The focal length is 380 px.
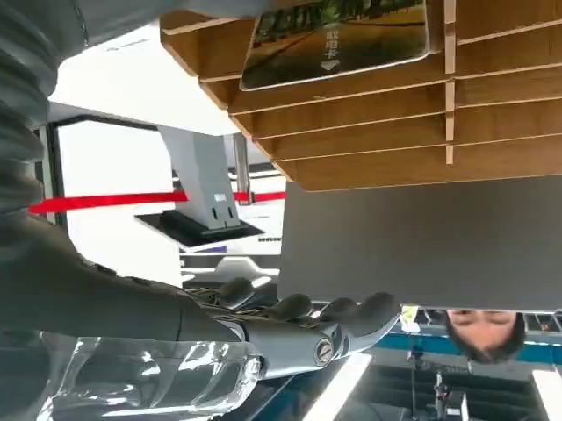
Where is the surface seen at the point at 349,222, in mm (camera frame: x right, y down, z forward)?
(64, 11, 354)

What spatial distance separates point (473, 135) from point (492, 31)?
7.0 cm

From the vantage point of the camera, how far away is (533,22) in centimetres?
12.4

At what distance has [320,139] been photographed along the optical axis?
22.0 centimetres

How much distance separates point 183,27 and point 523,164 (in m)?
0.188

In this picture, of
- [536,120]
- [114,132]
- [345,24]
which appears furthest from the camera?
[114,132]

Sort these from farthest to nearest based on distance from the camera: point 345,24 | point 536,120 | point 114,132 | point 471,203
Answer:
point 114,132 → point 471,203 → point 536,120 → point 345,24

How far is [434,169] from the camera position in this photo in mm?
223

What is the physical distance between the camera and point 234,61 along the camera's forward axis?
0.535 feet

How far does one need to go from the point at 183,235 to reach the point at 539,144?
4.233 feet

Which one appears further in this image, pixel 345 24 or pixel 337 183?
pixel 337 183

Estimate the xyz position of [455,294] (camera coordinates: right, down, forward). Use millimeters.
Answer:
(140, 67, 297)

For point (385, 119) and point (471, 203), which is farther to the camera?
point (471, 203)

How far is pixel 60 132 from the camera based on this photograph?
3.052 meters

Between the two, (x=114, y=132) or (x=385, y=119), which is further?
(x=114, y=132)

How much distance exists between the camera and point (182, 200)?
1.603m

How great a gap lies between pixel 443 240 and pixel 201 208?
1.267 metres

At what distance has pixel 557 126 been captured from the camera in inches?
6.95

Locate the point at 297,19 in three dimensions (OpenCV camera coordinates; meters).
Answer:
(0.005, -0.062, 0.123)

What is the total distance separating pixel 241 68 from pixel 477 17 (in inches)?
3.64

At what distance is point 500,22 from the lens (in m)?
0.128

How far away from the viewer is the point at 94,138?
3132 mm

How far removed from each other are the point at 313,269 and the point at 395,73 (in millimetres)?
227
